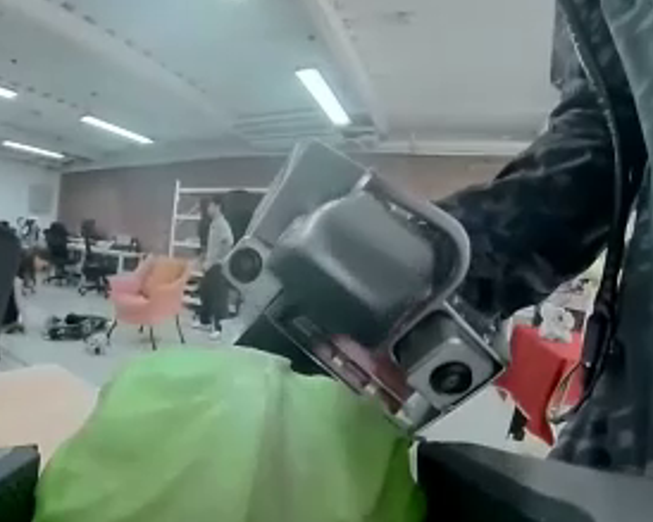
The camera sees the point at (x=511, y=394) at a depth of 5.3 ft.
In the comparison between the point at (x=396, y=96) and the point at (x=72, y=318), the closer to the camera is the point at (x=72, y=318).
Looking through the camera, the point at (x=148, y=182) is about 16.1 ft away.
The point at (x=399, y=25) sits 8.6 ft from the camera.
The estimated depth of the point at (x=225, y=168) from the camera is 16.2 ft.
